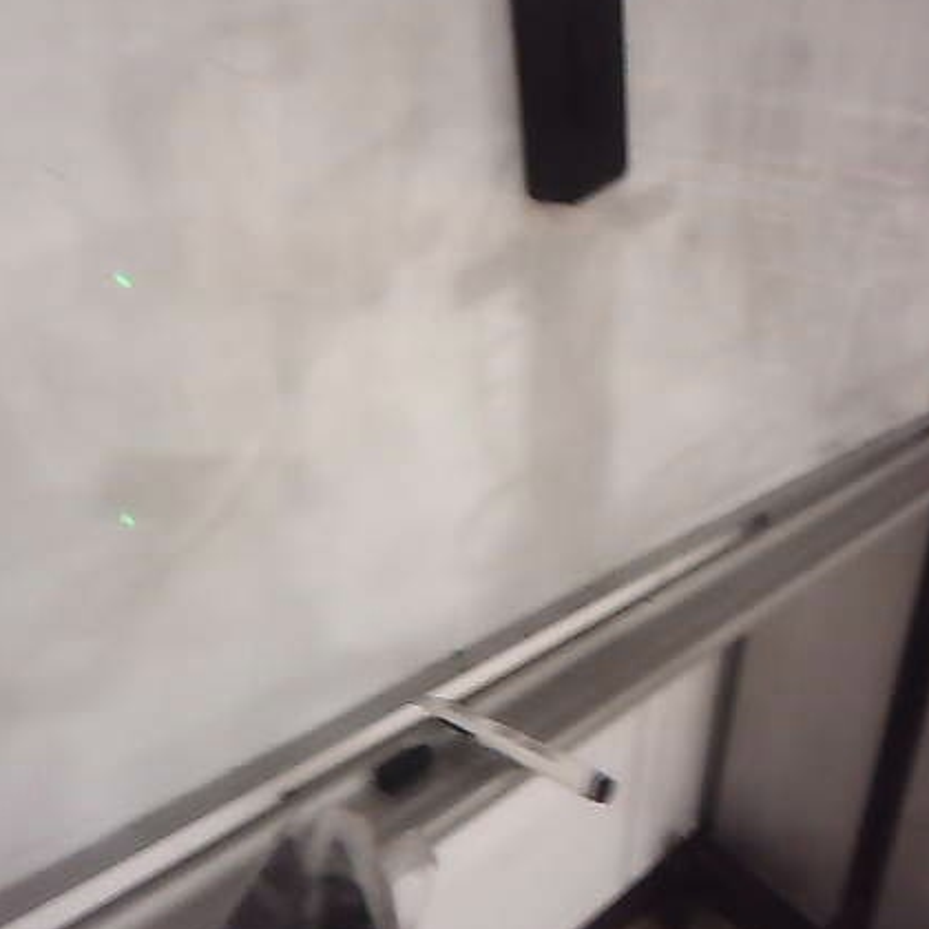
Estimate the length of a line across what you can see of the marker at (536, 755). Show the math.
Actual size ≈ 12.0 cm
Edges: (418, 699), (611, 792)
Apparent size = √((611 − 418)² + (792 − 699)²) = 214 px
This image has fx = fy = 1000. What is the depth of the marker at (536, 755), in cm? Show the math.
Depth = focal length × actual size / apparent size = 1000 × 12.0 / 214 = 56.1 cm
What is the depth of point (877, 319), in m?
0.890
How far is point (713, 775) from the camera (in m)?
1.779
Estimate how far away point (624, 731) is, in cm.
147.3
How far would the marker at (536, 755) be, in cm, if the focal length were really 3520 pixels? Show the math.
Depth = focal length × actual size / apparent size = 3520 × 12.0 / 214 = 197.4 cm
